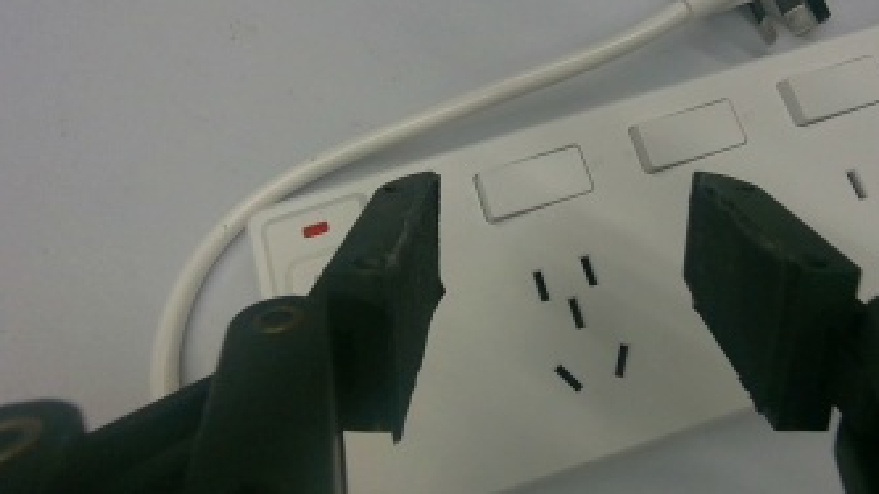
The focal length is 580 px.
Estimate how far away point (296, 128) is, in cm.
18.6
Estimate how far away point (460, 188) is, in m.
0.153
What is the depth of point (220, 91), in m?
0.191
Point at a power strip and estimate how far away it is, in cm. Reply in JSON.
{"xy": [875, 122], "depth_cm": 15.5}
